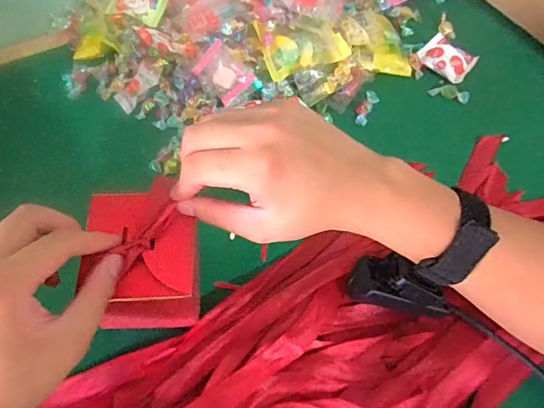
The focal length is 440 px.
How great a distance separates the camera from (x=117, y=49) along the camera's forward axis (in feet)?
1.555

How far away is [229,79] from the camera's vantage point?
0.436m

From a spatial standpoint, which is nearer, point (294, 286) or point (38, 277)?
point (38, 277)

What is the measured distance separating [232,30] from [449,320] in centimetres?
33.7

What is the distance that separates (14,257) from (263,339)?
0.603ft

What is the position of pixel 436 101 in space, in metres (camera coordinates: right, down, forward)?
(0.180, -0.115, 0.510)

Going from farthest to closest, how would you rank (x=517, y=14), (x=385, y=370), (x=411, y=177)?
(x=517, y=14), (x=385, y=370), (x=411, y=177)

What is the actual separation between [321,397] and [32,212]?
230 mm

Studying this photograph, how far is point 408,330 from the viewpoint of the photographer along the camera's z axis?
36.0 cm

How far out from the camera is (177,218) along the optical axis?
304 mm

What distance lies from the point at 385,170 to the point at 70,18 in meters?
0.427

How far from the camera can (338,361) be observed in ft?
1.092

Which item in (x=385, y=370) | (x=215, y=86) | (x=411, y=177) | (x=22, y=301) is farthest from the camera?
(x=215, y=86)

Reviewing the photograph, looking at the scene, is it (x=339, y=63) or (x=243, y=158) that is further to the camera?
(x=339, y=63)

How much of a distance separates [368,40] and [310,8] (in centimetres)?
8.4

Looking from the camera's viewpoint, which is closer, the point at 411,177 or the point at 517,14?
the point at 411,177

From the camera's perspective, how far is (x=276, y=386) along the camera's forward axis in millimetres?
323

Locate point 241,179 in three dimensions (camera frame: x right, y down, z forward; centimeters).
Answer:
(-1.9, -1.5, 25.9)

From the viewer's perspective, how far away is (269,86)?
0.458m

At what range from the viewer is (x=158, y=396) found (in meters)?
0.319

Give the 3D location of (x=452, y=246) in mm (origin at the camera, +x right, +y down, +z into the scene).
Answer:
(117, 27, 310)

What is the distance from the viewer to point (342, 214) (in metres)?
0.291

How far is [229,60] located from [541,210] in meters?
0.331
